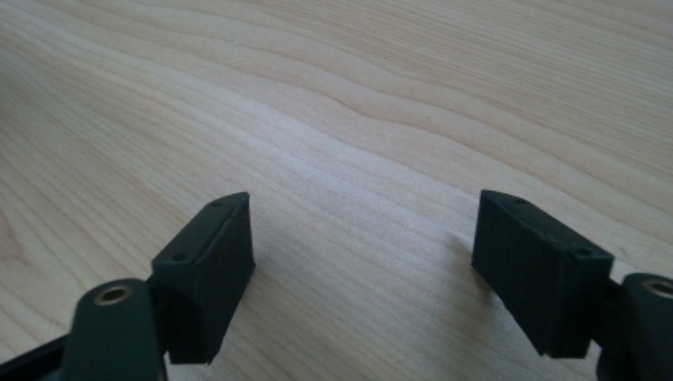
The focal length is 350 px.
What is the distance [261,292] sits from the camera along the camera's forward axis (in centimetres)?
10.1

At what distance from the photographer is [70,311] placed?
0.319 feet

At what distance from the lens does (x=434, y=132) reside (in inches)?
5.17

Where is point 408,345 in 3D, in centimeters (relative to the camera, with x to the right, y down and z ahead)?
(2.0, 4.2, 9.4)

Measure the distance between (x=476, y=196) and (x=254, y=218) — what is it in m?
0.075

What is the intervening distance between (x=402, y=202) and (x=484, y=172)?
3.3 centimetres

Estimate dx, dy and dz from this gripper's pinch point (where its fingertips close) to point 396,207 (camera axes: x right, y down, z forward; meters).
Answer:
(0.011, -0.001, 0.003)

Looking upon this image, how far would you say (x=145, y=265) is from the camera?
104mm

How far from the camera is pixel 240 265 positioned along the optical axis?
80 millimetres

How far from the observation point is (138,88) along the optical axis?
5.60 inches

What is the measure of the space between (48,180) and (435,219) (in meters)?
0.134

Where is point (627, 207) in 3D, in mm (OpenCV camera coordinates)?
(98, 6, 116)

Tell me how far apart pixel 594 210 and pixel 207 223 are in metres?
0.122

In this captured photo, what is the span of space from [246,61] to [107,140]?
0.064 metres

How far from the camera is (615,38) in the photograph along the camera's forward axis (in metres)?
0.161

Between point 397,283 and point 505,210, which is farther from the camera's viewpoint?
point 397,283

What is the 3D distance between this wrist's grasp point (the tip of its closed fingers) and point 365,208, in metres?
0.003

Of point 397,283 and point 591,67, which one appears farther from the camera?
point 591,67

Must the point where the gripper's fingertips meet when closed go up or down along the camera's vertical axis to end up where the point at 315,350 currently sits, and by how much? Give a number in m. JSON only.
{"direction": "down", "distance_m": 0.037}

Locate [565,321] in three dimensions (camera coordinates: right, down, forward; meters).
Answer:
(0.043, 0.025, 0.064)

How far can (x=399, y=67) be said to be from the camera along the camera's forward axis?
0.149 meters

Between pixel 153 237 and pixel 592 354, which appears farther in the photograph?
pixel 153 237

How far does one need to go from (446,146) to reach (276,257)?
0.240ft

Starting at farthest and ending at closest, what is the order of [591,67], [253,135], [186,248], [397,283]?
[591,67], [253,135], [397,283], [186,248]

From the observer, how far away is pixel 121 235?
4.30 inches

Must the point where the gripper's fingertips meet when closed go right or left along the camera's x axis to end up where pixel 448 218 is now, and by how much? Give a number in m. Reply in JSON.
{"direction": "right", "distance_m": 0.028}

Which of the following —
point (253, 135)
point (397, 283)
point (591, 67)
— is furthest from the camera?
point (591, 67)
